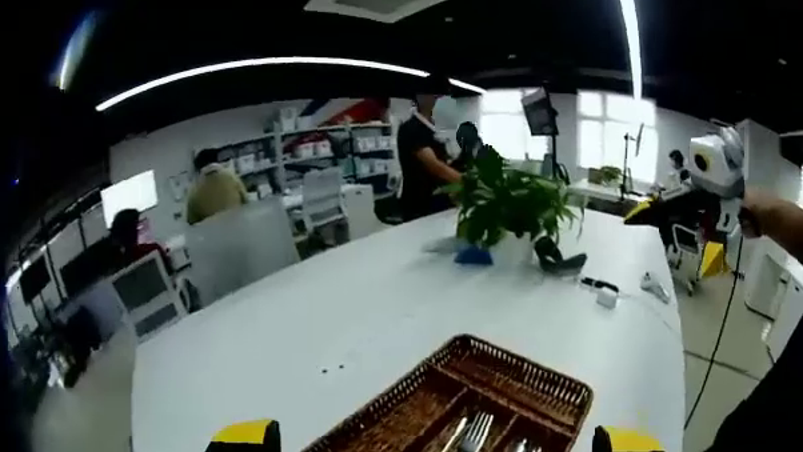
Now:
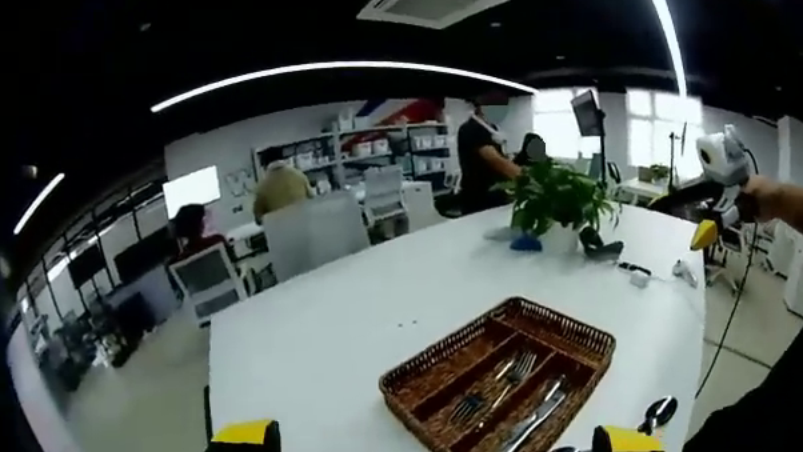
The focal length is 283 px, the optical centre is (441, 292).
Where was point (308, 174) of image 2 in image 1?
[247, 177]
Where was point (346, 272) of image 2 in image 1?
[268, 296]
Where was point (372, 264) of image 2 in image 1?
[302, 283]
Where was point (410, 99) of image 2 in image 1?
[355, 98]
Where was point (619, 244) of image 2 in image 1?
[582, 257]
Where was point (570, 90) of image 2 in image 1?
[518, 90]
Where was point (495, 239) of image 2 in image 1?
[437, 251]
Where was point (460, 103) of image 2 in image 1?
[406, 103]
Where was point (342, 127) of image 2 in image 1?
[284, 127]
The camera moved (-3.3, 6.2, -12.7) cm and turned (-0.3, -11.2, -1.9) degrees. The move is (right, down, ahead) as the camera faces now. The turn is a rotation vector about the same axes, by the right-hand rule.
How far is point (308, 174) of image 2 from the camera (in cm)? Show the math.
In image 1: (247, 177)
Lens distortion: too large to triangulate
Depth by eye ≈ 436.3 cm
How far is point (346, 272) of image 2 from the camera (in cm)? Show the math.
In image 1: (268, 296)
Lens distortion: too large to triangulate
Depth by eye ≈ 94.7 cm
